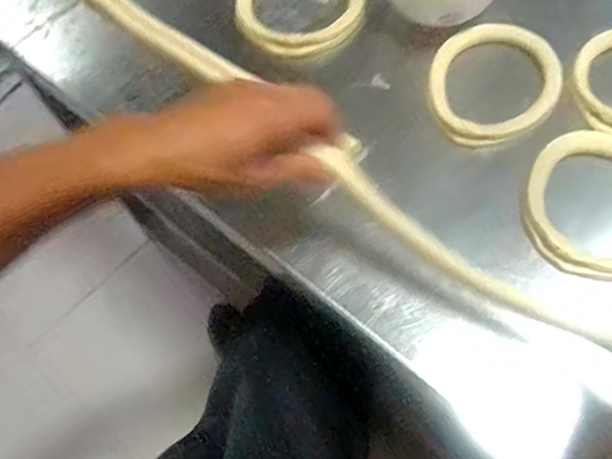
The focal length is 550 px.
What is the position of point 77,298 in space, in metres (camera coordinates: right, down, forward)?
(-0.605, 0.188, 1.480)

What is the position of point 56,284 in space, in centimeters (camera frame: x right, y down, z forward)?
(-65.0, 14.8, 146.4)

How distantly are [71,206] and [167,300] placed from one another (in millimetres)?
1162

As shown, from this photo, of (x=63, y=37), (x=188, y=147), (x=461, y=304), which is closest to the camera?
(x=188, y=147)

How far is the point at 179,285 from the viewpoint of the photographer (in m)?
1.52

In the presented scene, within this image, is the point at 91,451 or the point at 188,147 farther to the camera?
the point at 91,451

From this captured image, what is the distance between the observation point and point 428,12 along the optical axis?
0.62m

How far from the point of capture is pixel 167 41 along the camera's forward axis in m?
0.69

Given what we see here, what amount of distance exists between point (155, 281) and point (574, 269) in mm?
1218

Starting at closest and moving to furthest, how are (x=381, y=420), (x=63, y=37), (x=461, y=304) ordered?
(x=461, y=304) → (x=381, y=420) → (x=63, y=37)

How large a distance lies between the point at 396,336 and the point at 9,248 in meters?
0.31

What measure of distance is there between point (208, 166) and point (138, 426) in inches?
49.70

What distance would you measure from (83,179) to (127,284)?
118.8cm

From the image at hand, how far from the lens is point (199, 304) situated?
5.014 ft

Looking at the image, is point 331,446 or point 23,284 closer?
point 331,446

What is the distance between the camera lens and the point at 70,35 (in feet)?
2.35

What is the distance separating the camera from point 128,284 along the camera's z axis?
1.50 meters

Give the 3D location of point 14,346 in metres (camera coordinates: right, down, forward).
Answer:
(-0.753, 0.307, 1.446)

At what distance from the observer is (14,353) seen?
56.93 inches

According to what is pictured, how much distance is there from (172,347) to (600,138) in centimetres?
124.8

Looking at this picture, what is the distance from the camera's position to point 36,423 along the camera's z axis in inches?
56.38

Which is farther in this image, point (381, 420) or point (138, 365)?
point (138, 365)

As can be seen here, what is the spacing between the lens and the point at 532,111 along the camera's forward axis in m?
0.58
